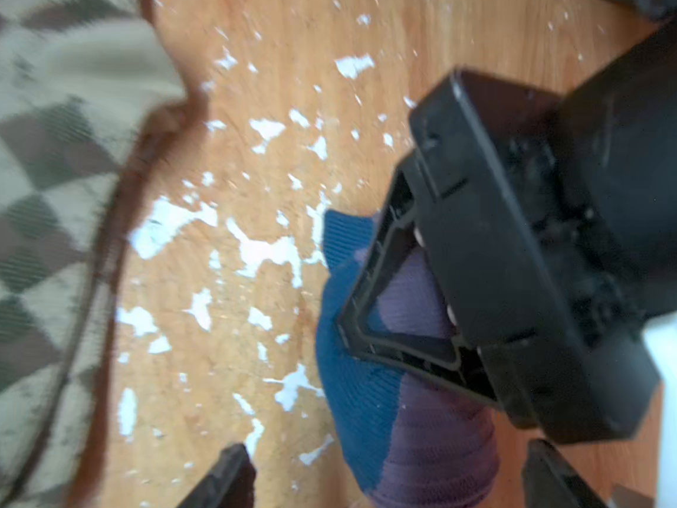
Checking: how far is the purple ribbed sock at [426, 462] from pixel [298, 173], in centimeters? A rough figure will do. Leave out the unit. 12
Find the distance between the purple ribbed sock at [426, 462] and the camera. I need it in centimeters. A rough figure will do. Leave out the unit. 13
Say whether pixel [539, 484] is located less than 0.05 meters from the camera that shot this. nope
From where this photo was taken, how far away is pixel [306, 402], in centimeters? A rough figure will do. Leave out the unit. 17
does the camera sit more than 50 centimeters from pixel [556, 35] nope
